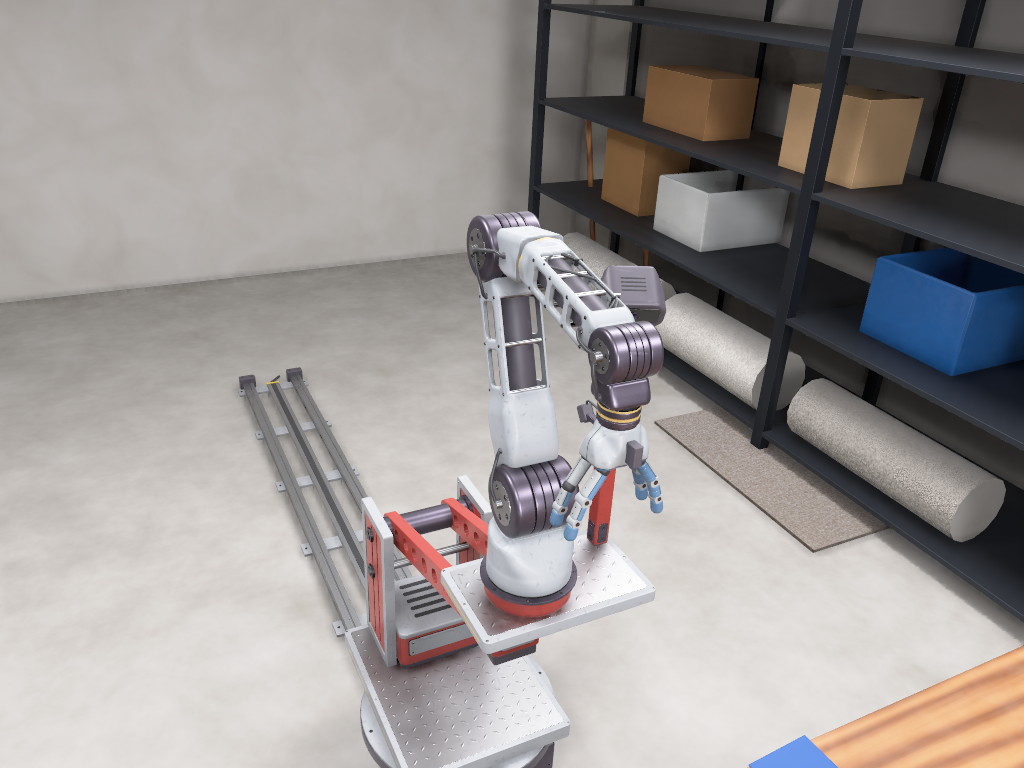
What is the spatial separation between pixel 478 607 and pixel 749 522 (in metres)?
1.929

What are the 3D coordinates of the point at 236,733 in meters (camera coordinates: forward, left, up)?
(2.219, 0.727, -0.922)

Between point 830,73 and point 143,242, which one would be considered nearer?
point 830,73

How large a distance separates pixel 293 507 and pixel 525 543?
1871 mm

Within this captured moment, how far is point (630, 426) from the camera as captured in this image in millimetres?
1116

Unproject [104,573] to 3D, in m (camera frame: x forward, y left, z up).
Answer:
(2.751, 1.333, -0.620)

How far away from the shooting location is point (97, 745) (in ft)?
7.112

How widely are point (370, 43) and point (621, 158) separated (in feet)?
5.505

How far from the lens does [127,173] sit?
469.5 cm

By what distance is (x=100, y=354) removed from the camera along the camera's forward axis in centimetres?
418.0

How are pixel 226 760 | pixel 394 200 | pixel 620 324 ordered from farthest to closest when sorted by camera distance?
pixel 394 200
pixel 226 760
pixel 620 324

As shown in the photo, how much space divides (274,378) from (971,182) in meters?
3.093

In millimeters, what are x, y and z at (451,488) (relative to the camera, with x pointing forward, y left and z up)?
(3271, 235, -407)

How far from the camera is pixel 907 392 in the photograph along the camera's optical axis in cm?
366.2

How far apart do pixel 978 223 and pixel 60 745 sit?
3.167m

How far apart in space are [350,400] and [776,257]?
83.69 inches

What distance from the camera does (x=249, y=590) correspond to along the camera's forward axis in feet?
8.888

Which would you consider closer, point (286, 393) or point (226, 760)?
point (226, 760)

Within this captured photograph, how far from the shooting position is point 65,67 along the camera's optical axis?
435.5cm

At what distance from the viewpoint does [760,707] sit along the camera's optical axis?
7.782 feet

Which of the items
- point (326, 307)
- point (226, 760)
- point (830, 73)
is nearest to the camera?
point (226, 760)

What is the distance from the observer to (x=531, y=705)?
199.0 cm

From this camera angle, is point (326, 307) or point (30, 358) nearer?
point (30, 358)
